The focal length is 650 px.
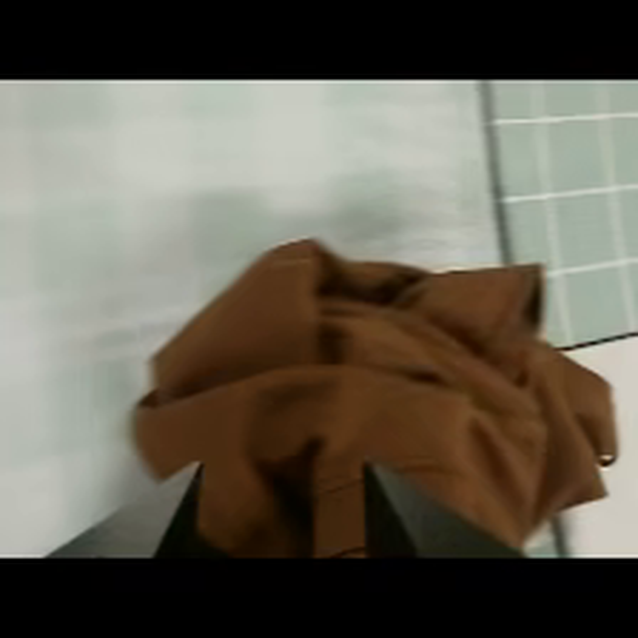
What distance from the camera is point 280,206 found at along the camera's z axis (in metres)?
0.385

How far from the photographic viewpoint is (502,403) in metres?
0.328

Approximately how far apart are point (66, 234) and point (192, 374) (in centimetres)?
10.7

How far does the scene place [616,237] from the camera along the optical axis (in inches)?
17.64

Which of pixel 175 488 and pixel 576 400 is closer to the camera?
pixel 175 488

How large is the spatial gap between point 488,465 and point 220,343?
142 millimetres

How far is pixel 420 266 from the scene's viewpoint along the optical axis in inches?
15.94

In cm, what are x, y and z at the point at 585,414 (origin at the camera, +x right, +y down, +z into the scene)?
(17.4, 3.4, 37.0)

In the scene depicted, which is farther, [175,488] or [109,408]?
[109,408]

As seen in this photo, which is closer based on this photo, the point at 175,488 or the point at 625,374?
the point at 175,488

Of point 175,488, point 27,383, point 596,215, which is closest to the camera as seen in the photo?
point 175,488

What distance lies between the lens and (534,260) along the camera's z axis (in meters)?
0.428

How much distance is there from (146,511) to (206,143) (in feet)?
0.894

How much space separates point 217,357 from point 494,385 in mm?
139

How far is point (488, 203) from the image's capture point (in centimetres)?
42.5

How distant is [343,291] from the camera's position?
0.341m

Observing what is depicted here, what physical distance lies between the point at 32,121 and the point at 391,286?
8.29 inches

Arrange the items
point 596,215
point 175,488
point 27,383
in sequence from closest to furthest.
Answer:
point 175,488 → point 27,383 → point 596,215

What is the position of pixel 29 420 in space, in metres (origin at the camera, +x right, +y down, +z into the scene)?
(-0.125, 0.033, 0.329)

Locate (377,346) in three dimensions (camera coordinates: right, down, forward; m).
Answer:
(0.047, -0.004, 0.307)

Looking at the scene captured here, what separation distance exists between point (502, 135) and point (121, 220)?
25.9 cm

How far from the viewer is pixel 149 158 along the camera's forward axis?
1.197ft

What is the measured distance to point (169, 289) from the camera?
35.8 cm
